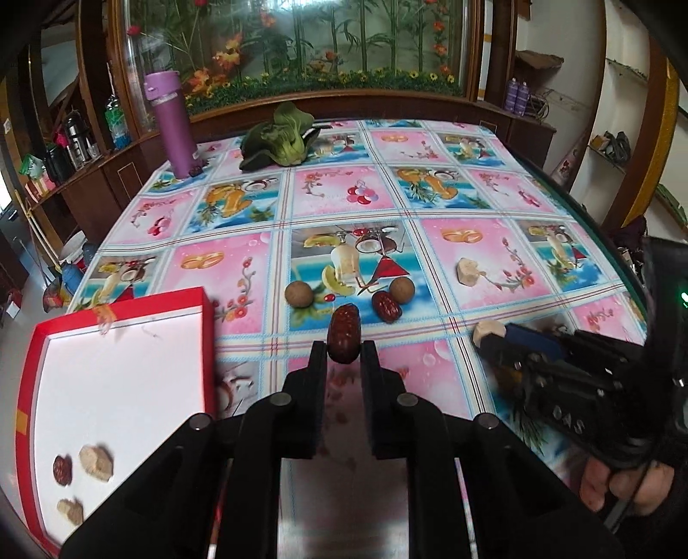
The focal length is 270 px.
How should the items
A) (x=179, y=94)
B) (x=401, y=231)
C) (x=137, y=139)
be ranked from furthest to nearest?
(x=137, y=139) > (x=179, y=94) > (x=401, y=231)

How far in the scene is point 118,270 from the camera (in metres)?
0.250

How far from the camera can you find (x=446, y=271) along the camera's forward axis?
0.790 ft

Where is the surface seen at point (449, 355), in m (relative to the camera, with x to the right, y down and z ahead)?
(0.083, 0.055, 0.185)

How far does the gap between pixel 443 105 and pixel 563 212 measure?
1072 millimetres

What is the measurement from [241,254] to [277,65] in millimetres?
1209

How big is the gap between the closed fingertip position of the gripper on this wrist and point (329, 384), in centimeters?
5.6

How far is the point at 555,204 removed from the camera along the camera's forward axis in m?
0.338

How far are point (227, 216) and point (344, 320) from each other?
256mm

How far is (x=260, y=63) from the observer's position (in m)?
0.885

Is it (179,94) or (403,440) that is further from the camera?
(179,94)

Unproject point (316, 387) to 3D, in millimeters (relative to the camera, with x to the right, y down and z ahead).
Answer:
(-9, 36, 87)

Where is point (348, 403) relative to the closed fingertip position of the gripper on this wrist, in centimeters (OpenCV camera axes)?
(0.5, 4.6, 3.4)

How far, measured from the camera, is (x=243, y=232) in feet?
0.934

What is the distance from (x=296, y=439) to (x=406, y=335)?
0.146 m

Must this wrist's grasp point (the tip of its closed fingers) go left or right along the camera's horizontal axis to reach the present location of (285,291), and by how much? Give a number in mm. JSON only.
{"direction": "left", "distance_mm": 45}

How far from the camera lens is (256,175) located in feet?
1.244

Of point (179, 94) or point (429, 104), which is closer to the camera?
point (179, 94)

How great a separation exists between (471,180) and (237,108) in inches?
42.65

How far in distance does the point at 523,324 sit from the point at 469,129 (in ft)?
1.695

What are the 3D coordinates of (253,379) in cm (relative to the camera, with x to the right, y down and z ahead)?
(-6.4, 7.0, 17.6)

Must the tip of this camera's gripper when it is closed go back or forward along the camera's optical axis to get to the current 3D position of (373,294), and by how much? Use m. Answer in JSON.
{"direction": "forward", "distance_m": 0.079}

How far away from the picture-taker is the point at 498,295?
22.0 centimetres

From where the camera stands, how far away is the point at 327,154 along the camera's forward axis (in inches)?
16.74

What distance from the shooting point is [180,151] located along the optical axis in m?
0.373

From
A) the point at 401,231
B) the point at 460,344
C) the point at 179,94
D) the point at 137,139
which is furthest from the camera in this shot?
the point at 137,139

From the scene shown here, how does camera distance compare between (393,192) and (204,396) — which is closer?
(204,396)
